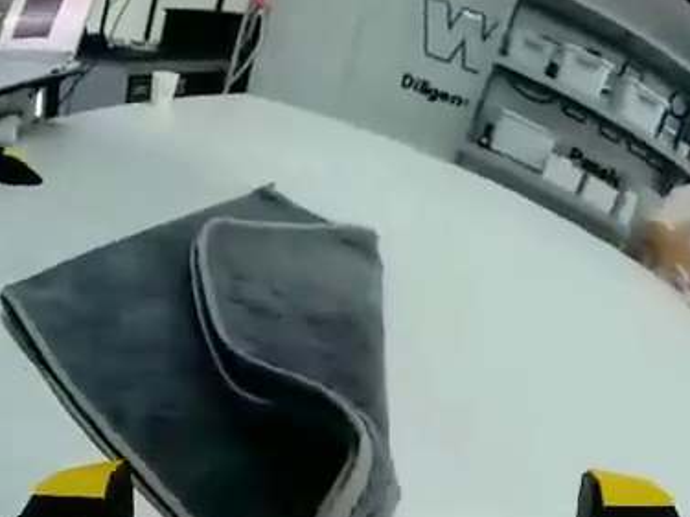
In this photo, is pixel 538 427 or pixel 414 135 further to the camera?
pixel 414 135

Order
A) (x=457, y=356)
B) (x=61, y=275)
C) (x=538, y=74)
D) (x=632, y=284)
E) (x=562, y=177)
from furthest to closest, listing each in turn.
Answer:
(x=562, y=177), (x=538, y=74), (x=632, y=284), (x=457, y=356), (x=61, y=275)

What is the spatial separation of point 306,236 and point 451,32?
292.8cm

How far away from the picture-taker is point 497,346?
1.182ft

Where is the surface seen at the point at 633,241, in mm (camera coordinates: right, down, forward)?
(1123, -93, 1219)

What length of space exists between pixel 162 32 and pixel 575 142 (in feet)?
13.16

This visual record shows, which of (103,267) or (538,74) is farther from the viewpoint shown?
(538,74)

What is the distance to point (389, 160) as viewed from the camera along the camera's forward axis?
2.898 feet

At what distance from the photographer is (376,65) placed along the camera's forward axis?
2.85m

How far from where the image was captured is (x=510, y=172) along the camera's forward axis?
7.664ft

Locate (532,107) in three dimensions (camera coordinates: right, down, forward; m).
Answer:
(1.439, -1.196, 2.616)

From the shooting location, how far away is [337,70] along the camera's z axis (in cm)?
292.4

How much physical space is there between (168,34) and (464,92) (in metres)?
2.92

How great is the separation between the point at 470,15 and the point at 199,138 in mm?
2765

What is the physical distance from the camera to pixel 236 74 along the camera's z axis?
285.8cm

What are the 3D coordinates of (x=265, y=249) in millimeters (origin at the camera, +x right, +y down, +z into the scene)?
(-76, -9, 373)

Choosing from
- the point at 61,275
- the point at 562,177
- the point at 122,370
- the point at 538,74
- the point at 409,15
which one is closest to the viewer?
the point at 122,370

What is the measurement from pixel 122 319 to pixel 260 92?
3.27m

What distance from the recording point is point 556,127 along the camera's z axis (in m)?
2.62

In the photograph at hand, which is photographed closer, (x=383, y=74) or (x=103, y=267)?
(x=103, y=267)

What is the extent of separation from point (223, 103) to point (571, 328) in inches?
39.96

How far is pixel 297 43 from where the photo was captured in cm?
287.4

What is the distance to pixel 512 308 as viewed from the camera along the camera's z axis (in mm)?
440
